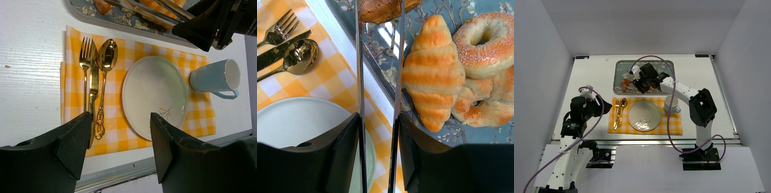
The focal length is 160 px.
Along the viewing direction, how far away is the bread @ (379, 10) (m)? 0.211m
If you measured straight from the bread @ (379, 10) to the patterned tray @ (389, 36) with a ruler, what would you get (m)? 0.038m
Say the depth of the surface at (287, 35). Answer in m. 0.220m
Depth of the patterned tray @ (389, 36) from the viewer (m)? 0.234m
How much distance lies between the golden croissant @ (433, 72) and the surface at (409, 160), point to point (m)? 0.122m
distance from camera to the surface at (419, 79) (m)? 0.184m
